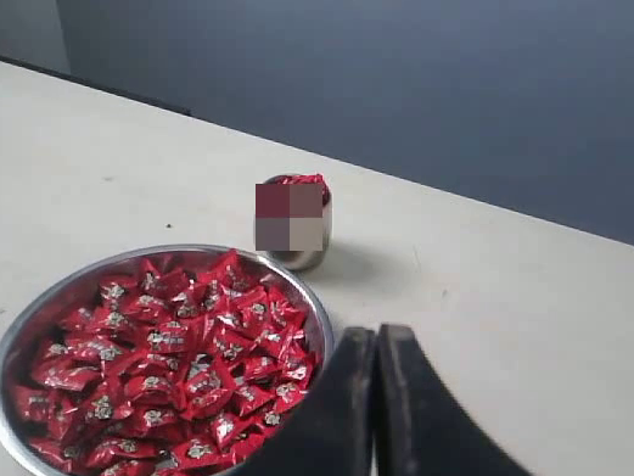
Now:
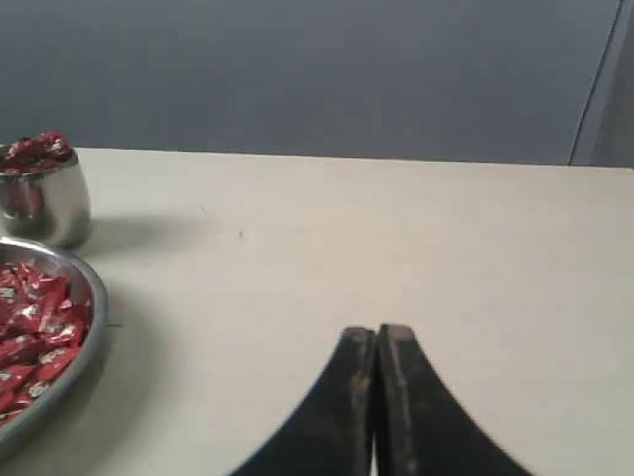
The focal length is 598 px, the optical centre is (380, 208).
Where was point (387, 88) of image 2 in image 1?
[617, 139]
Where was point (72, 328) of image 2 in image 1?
[304, 368]
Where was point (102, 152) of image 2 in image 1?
[343, 167]
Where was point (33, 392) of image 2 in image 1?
[267, 419]
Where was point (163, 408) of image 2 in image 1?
hidden
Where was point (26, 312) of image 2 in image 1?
[271, 337]
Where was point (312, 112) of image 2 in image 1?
[531, 145]
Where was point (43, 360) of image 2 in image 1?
[278, 391]
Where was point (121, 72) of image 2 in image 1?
[368, 71]
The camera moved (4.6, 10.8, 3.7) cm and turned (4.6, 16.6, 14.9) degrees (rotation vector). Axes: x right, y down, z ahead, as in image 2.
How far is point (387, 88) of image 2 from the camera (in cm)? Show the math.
In image 1: (617, 139)
Lens distortion: small
Without the rotation = (617, 139) rotated by (-4.6, -16.6, -14.9) degrees = (416, 157)
Shift in y = 157 − 88 = 69 px
Pixels from centre = 157 − 208 = -51 px
Depth = (focal length × move down − pixels from centre × move ahead) ÷ shift = (598 × 10.8 − (-51) × 3.7) ÷ 69 = (6458.4 − (-188.7)) ÷ 69 = 6647.1 ÷ 69 = 96.3 cm
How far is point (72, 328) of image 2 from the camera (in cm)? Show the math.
In image 1: (304, 368)
Lens distortion: small
Without the rotation = (304, 368) rotated by (-4.6, -16.6, -14.9) degrees = (170, 474)
Shift in y = 474 − 328 = 146 px
Pixels from centre = 474 − 208 = 266 px
Depth = (focal length × move down − pixels from centre × move ahead) ÷ shift = (598 × 10.8 − 266 × 3.7) ÷ 146 = (6458.4 − 984.2) ÷ 146 = 5474.2 ÷ 146 = 37.5 cm
